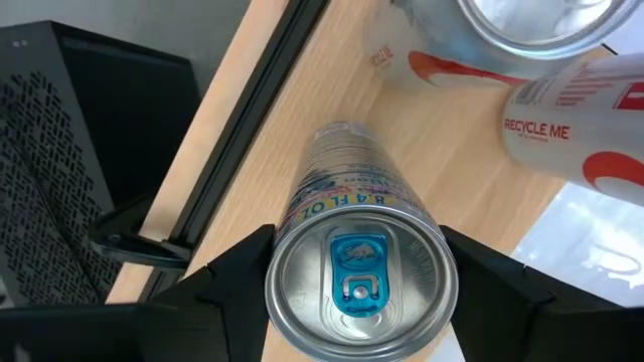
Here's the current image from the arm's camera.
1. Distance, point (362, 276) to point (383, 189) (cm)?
2.4
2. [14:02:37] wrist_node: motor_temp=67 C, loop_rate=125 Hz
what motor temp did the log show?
the log showed a motor temp of 67 c.
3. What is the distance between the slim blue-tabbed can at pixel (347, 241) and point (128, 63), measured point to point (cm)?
69.8
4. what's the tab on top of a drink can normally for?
it's for levering the can open so you can drink from it.
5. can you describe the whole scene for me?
a black gripper is around a can with a blue pull tab, seen from the top, over a light wood surface. two more cans with white, silver and red on them are at the upper right, one of them on its side. on the left there's a dark strip along the wood's edge and a black box-like thing with a perforated panel beyond it.
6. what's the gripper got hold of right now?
a can with a blue tab
